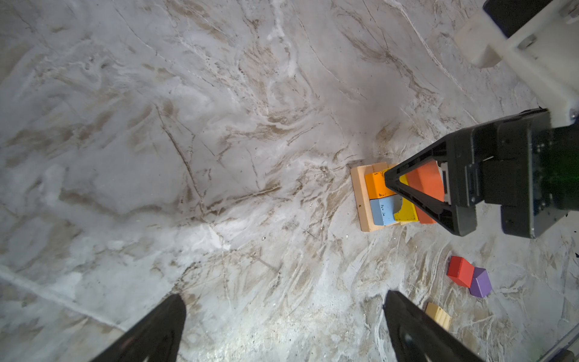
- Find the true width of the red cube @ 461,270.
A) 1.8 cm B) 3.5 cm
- B)
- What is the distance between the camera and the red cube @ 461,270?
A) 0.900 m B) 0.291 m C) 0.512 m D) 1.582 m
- B)
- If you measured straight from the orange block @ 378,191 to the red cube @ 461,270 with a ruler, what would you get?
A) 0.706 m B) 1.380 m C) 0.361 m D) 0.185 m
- D)
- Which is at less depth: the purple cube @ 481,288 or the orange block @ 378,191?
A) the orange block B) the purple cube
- A)
